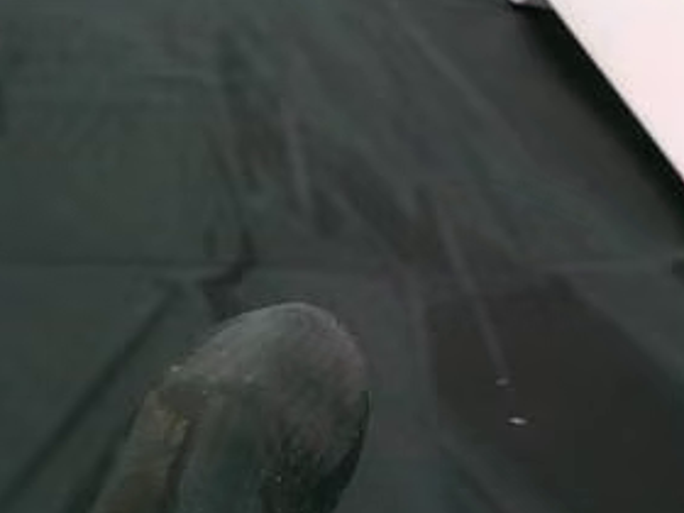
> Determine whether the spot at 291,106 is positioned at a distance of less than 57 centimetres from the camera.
yes
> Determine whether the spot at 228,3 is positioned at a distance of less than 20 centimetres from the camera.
no
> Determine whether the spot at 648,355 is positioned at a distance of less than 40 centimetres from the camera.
yes
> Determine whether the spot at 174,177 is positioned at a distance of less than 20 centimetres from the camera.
no
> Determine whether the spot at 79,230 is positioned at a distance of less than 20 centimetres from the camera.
no
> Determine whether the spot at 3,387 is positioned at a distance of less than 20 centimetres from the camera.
no
